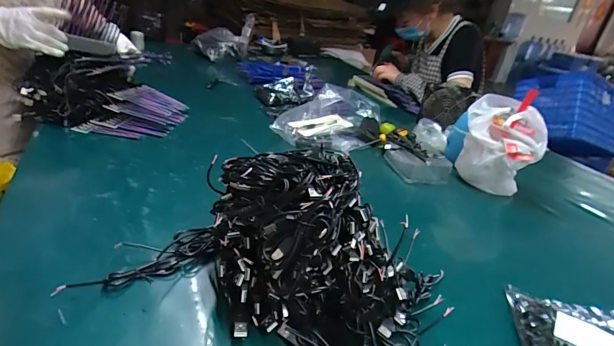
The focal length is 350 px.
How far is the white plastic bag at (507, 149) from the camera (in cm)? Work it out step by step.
Edge pixels: (500, 95), (500, 196)
Real span: about 21.1 cm
Apparent span = 196 - 95 = 101 px
Distance from the camera = focal length * real span / apparent span = 350 * 21.1 / 101 = 73.1 cm
